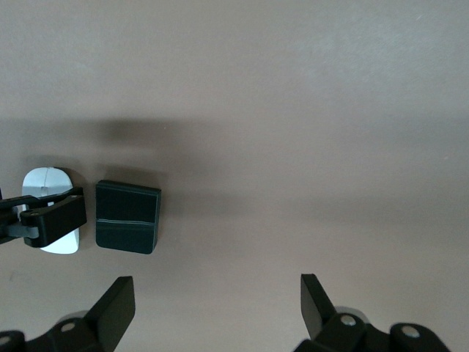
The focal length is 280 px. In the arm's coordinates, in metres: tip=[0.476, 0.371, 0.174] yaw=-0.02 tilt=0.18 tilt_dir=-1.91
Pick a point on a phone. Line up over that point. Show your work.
Phone: at (128, 215)
Spot straight below the gripper: (233, 185)
Offset right in the image ≈ -0.121 m
Offset up in the image ≈ -0.030 m
Image right, in the arm's axes = (cos(yaw), sin(yaw)) = (cos(-0.02), sin(-0.02)) = (1.000, -0.020)
Image up, in the arm's axes = (-sin(yaw), cos(yaw)) = (0.020, 1.000)
Move = offset right * image right + offset up * image up = -0.121 * (1.000, -0.020) + (-0.030) * (0.020, 1.000) = (-0.122, -0.028) m
Target = tip + move = (0.476, 0.371) + (-0.122, -0.028) = (0.354, 0.343) m
Length of the move = sqrt((-0.122)^2 + (-0.028)^2) = 0.125 m
Lined up before moving (within 0.02 m)? 0.125 >= 0.02, so no
